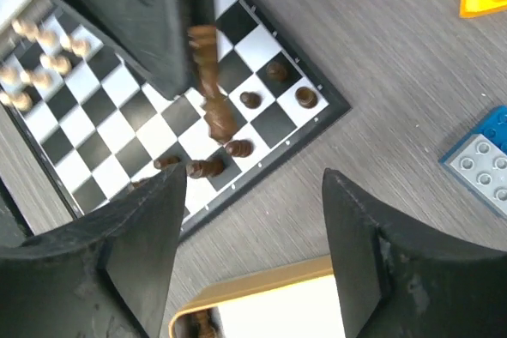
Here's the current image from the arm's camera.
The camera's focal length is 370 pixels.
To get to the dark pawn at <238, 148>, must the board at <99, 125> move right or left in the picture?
right
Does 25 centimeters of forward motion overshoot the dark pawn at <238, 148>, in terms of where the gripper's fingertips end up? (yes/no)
Yes
